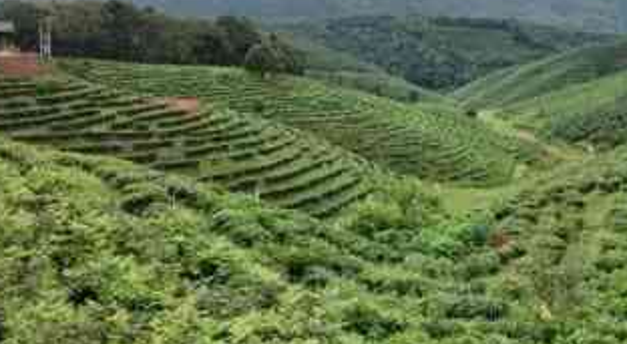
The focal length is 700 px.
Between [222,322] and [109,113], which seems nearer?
[222,322]

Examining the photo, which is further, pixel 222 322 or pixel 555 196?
pixel 555 196

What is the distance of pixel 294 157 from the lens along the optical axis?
136 feet

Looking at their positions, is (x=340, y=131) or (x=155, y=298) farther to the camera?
(x=340, y=131)

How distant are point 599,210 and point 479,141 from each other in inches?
1926

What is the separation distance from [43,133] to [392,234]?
19894 mm

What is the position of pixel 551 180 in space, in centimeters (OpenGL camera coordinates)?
(1205, -47, -3403)

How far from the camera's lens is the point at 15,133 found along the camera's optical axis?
36.3m

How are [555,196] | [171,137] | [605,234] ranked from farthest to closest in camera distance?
[171,137]
[555,196]
[605,234]

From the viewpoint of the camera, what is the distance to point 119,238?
1840cm

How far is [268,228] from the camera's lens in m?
22.7

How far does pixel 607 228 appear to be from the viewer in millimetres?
21953

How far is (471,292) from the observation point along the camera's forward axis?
17.5m

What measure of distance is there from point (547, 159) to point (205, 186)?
154ft

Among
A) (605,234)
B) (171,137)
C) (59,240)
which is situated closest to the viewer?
(59,240)

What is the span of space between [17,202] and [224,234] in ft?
17.8

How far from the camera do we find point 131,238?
18614 mm

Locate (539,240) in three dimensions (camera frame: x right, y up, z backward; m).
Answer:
(7.20, -2.21, -21.62)

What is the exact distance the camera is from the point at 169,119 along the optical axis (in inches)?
1659

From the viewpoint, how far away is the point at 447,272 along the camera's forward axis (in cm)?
2023

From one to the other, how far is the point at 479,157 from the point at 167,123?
30840mm

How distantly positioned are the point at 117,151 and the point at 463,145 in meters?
38.3

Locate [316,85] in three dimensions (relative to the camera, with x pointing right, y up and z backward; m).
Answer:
(0.49, 9.77, -78.82)
